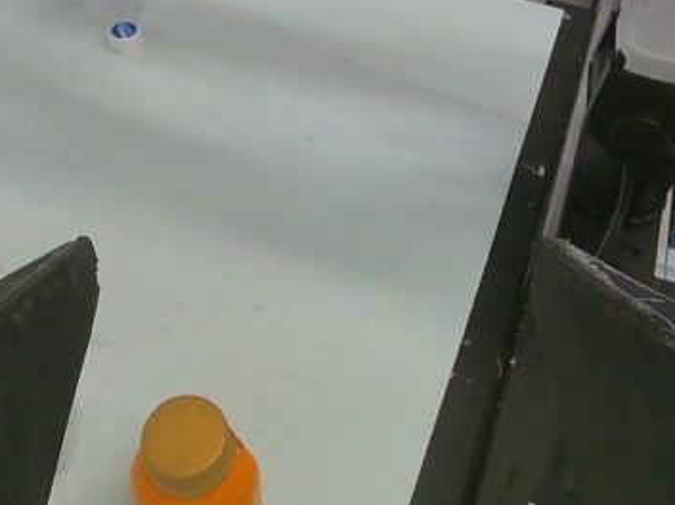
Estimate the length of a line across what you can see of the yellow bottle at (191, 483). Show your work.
Real span ≈ 6.0 cm
Endpoints: (132, 483), (259, 483)
Span in the image = 259 - 132 = 127 px
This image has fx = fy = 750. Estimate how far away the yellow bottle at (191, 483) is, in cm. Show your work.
Depth = focal length * real span / span in the image = 750 * 6.0 / 127 = 35.4 cm
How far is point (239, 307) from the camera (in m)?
0.510
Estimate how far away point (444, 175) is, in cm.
59.6
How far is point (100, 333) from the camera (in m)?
0.492
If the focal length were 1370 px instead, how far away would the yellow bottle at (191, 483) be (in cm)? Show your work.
Depth = focal length * real span / span in the image = 1370 * 6.0 / 127 = 64.7 cm
